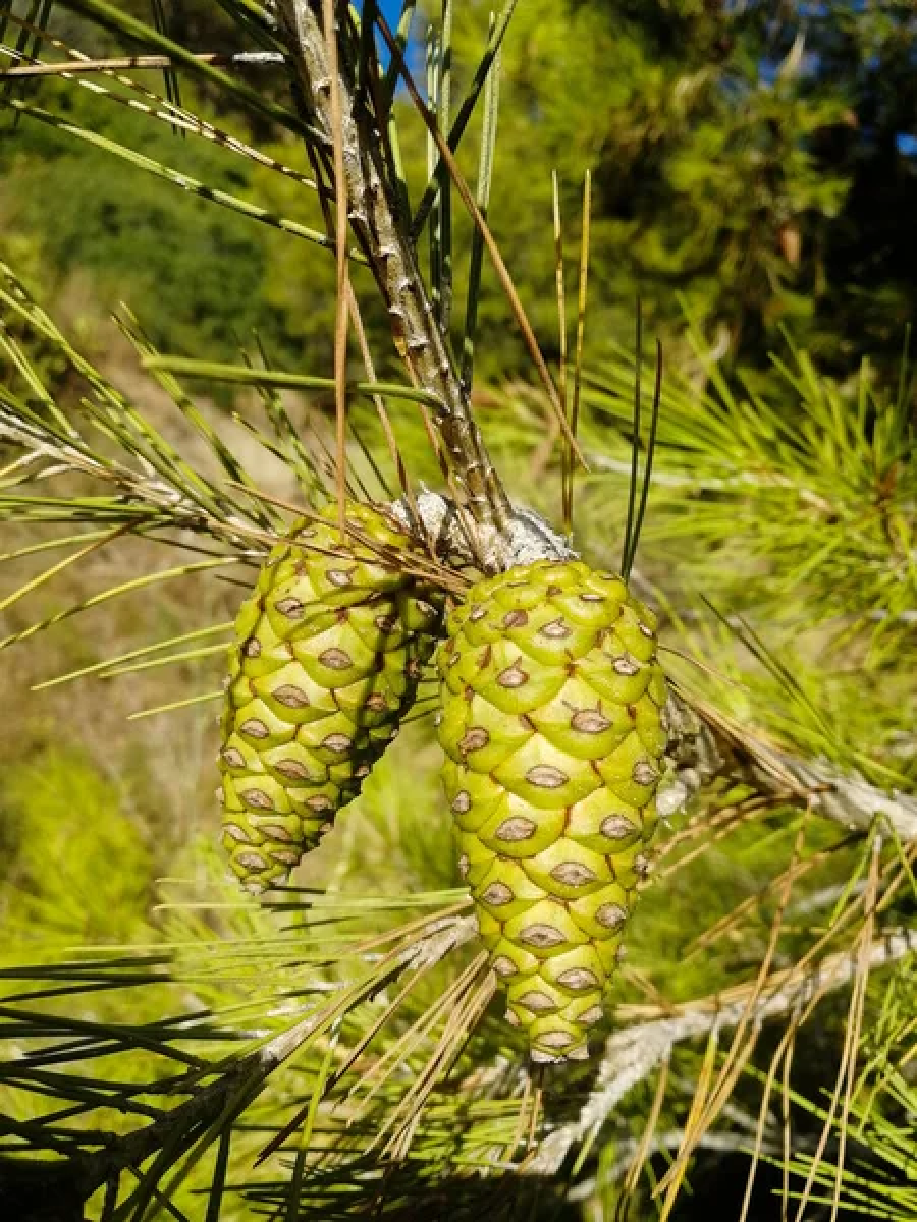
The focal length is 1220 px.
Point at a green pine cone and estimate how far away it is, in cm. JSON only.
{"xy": [553, 781], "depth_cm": 21.8}
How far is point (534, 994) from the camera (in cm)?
22.2
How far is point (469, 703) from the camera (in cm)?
22.4
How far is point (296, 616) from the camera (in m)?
0.25
